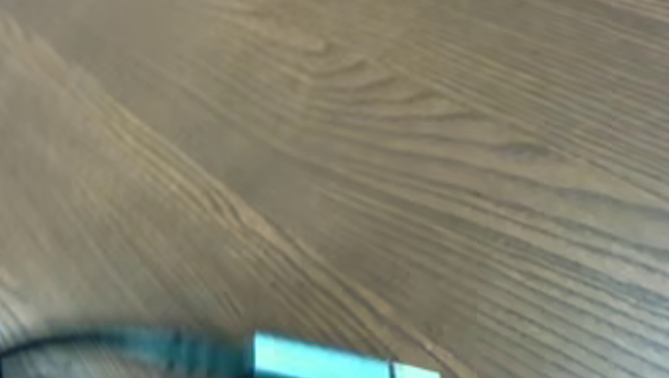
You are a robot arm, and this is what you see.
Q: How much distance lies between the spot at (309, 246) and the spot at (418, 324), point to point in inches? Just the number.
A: 3.6
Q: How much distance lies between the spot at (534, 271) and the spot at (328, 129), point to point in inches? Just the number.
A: 6.7
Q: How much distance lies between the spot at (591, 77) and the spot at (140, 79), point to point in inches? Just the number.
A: 14.3
